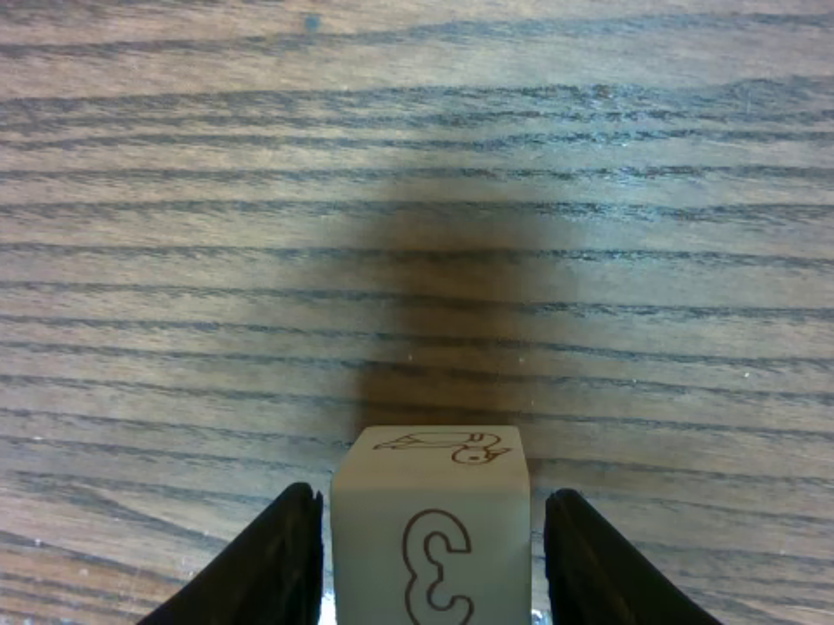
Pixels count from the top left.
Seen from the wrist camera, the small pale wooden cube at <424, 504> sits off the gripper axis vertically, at 1.3 cm up.
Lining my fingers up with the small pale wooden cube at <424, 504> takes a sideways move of 0.3 cm left.
